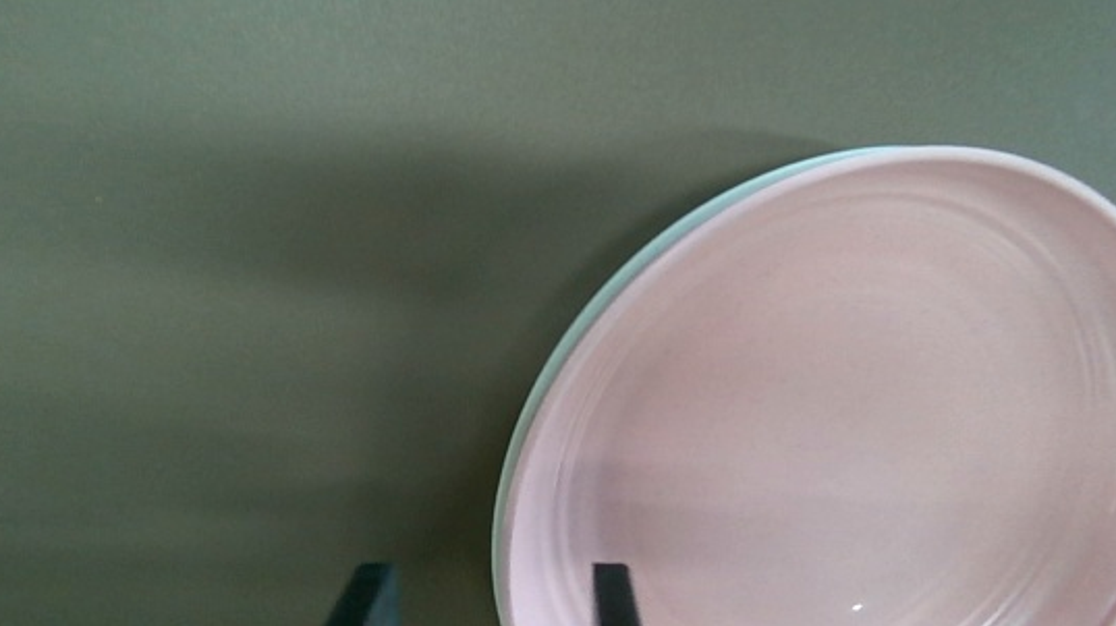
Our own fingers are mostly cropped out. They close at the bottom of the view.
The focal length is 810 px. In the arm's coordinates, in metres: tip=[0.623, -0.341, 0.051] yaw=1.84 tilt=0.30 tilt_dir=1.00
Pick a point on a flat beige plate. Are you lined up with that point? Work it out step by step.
Flat beige plate: pixel (554, 370)
Where the gripper would land: (459, 472)
Offset right in the picture ≈ 0.023 m
Offset up in the picture ≈ 0.034 m
Picture right, in the arm's axes = (cos(yaw), sin(yaw)) = (cos(1.84), sin(1.84)) = (-0.266, 0.964)
Picture up, in the arm's axes = (-sin(yaw), cos(yaw)) = (-0.964, -0.266)
Move = offset right × picture right + offset up × picture up = 0.023 × (-0.266, 0.964) + 0.034 × (-0.964, -0.266) = (-0.039, 0.013) m
New position = tip + move = (0.623, -0.341) + (-0.039, 0.013) = (0.584, -0.328) m
Length of the move = √((-0.039)² + 0.013²) = 0.041 m
Lined up (within 0.02 m)? 0.041 ≥ 0.02, so no
